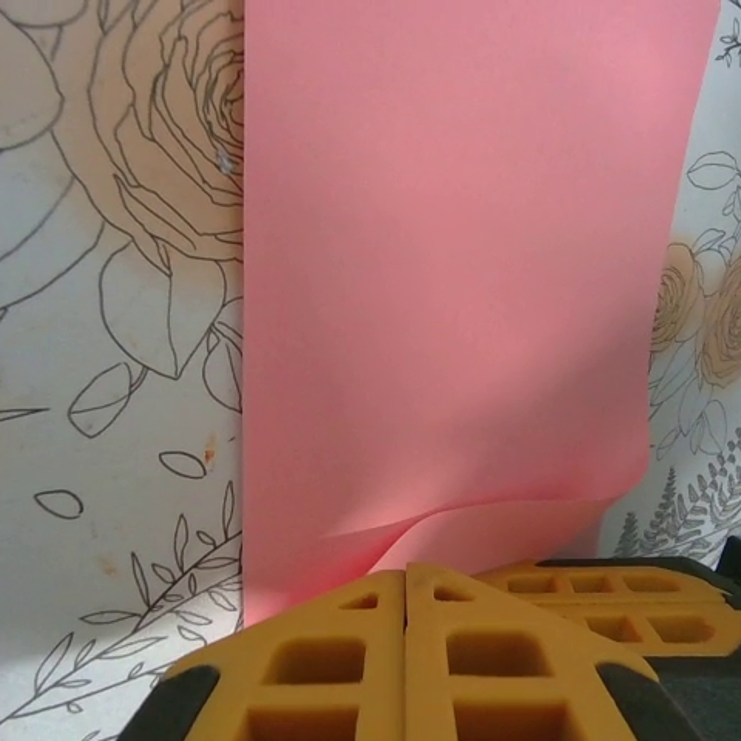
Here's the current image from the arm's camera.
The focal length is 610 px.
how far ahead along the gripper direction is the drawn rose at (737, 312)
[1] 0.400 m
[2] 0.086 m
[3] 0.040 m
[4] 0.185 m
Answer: 2
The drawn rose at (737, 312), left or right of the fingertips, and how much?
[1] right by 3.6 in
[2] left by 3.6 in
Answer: 1
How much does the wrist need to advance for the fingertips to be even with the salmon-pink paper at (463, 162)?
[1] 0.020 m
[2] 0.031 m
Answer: 2
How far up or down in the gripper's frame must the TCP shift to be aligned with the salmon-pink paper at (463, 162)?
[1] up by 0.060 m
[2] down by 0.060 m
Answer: 1
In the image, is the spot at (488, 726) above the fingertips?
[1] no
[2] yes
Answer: 1
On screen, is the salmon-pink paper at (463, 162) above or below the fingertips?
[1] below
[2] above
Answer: 2
